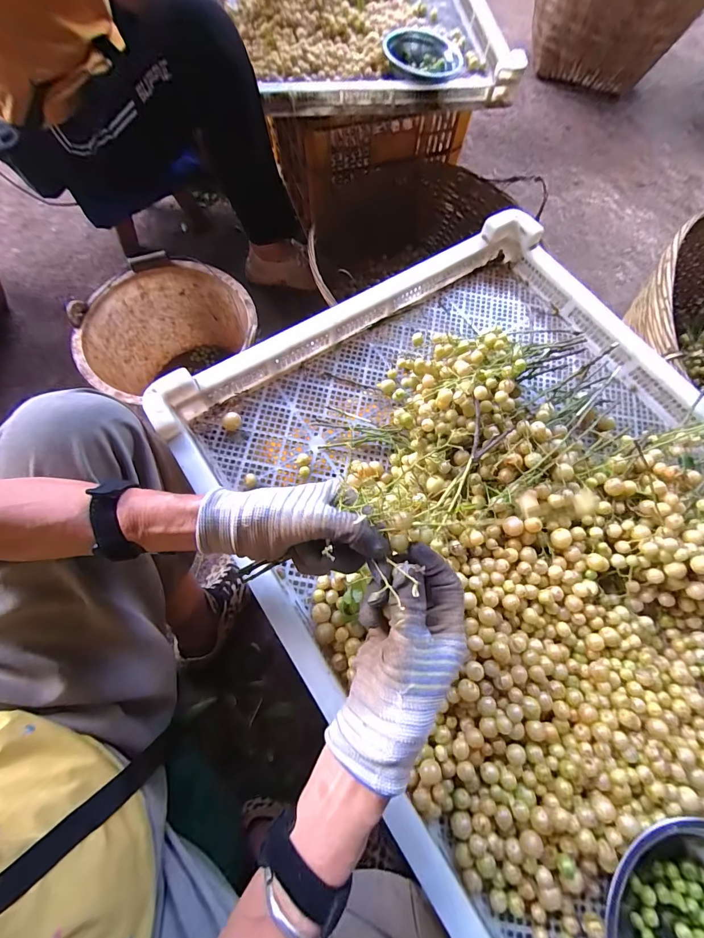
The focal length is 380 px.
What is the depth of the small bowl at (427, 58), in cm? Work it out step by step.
Endpoints: (382, 43), (464, 67)
Actual size ≈ 17.4 cm
Size in pixels = √((464 - 382)² + (67 - 43)²) = 85 px
Depth = focal length × actual size / size in pixels = 380 × 17.4 / 85 = 77.8 cm
